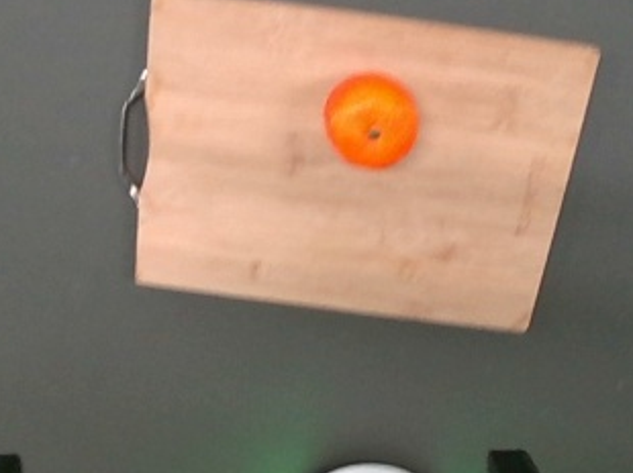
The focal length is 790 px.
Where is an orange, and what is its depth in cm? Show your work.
Location: (372, 119)
Edges: (371, 72), (371, 168)
Apparent size = 168 - 72 = 96 px
Actual size: about 6.9 cm
Depth = focal length * actual size / apparent size = 790 * 6.9 / 96 = 56.8 cm
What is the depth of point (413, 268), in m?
0.644
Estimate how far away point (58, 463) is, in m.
0.736
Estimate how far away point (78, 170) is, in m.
0.633
